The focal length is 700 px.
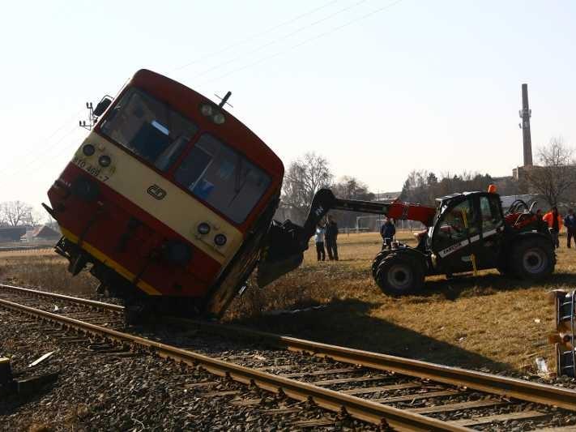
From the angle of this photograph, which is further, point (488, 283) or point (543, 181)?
point (543, 181)

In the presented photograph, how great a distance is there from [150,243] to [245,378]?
382cm

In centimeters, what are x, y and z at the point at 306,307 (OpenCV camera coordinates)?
(37, 184, 1420)

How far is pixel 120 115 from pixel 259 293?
5.22m

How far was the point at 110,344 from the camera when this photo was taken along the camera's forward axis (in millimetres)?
10435

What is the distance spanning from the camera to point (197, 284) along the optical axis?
10713 millimetres

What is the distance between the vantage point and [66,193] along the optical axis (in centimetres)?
1082

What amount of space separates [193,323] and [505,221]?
6.67 metres

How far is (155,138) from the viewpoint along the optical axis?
10.8 m

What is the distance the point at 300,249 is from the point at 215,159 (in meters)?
3.35

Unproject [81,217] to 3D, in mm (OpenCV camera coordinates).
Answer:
(-3181, 25, 10831)

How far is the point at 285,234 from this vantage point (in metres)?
13.5

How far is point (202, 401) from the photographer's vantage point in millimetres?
6630

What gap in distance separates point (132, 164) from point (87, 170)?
2.30 ft

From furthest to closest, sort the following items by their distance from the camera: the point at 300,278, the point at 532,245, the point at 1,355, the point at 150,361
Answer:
the point at 300,278 > the point at 532,245 > the point at 1,355 > the point at 150,361

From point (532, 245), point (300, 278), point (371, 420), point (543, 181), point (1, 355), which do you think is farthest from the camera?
point (543, 181)

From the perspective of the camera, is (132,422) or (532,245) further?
(532,245)

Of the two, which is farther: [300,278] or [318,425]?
[300,278]

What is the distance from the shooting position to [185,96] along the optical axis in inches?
425

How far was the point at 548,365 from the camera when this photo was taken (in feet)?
26.5

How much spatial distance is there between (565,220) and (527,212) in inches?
394

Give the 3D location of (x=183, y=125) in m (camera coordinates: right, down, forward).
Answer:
(-1.61, -1.40, 10.83)

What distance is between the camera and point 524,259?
13.6m
